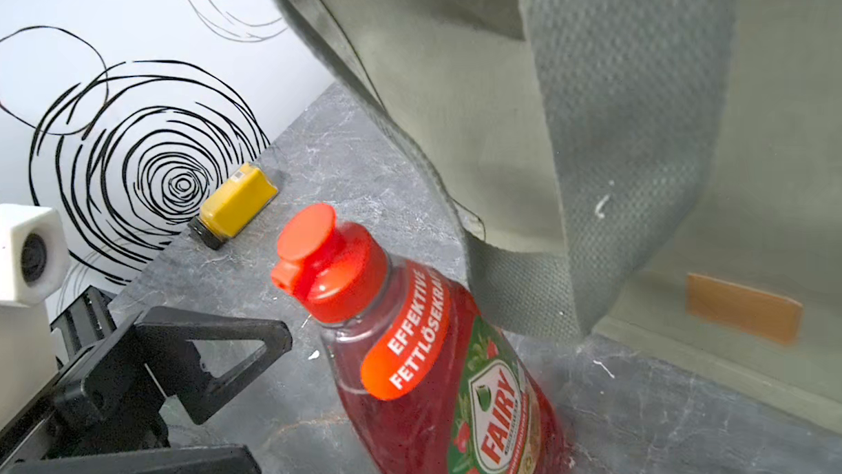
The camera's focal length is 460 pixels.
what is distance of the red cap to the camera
13.3 cm
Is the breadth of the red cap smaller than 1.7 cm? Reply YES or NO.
NO
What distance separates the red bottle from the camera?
17.0 cm
